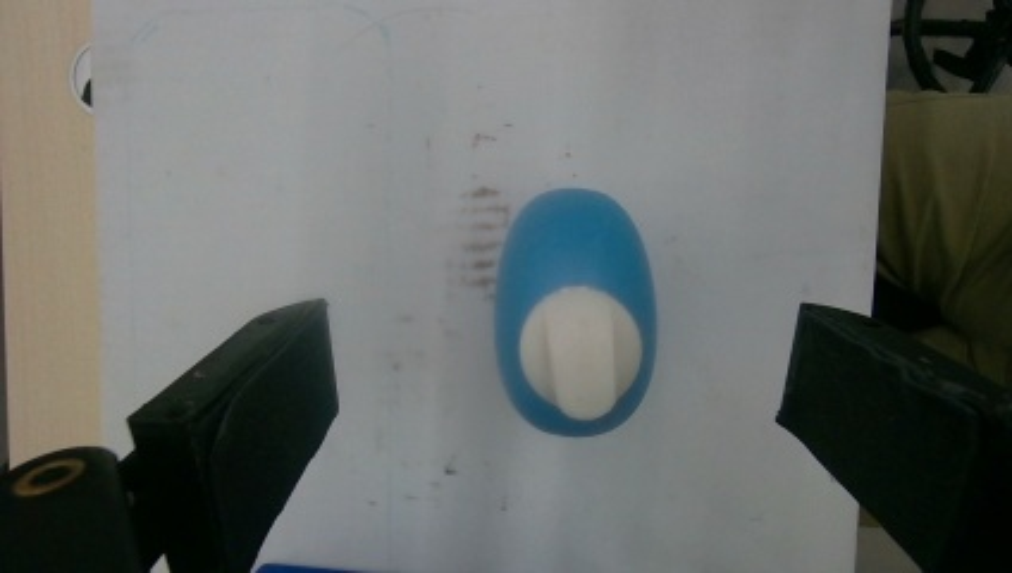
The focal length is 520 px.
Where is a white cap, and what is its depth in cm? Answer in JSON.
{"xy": [581, 342], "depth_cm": 13.5}
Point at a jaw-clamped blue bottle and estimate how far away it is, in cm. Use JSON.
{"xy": [574, 287], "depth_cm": 14.5}
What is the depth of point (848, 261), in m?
0.312
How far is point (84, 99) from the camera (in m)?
0.365
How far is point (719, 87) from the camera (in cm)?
31.2
